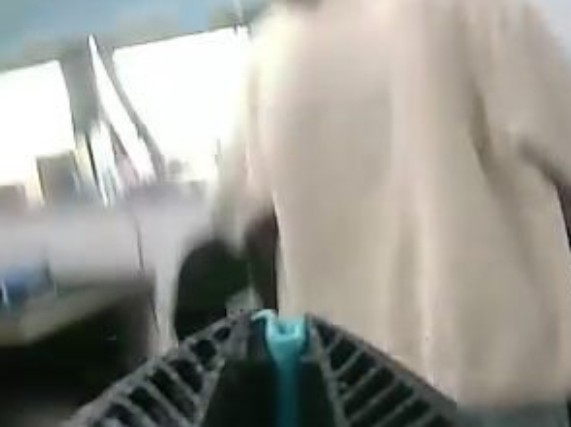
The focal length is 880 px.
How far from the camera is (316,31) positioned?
104.0 cm

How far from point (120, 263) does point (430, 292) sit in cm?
149.1

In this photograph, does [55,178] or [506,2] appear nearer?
[506,2]

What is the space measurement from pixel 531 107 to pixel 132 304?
1.550 meters

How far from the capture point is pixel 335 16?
1032mm

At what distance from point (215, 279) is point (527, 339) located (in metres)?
1.049

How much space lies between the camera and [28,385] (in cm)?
224.4

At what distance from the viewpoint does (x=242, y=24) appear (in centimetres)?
205.6

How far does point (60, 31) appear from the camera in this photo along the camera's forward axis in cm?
229.7

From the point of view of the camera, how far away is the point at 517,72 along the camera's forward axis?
969mm

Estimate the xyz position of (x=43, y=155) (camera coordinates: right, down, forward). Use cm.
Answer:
(-65.7, -15.9, 241.9)

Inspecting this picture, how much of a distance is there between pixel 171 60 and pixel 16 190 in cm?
63.7

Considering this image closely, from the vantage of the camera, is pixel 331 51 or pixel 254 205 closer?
pixel 331 51

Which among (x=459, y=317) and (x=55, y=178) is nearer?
(x=459, y=317)

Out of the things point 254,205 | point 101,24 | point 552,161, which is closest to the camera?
point 552,161

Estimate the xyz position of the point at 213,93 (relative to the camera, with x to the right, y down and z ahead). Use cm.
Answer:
(-17.5, -29.4, 214.6)

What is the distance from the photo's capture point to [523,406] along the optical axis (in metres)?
1.002

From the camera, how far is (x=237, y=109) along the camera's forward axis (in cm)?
118.7

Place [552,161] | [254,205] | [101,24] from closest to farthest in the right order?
1. [552,161]
2. [254,205]
3. [101,24]

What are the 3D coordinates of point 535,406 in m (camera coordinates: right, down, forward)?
(0.285, 0.221, 1.006)

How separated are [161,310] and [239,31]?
29.92 inches

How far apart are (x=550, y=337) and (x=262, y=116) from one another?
1.424ft

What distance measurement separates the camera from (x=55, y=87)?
2351 millimetres
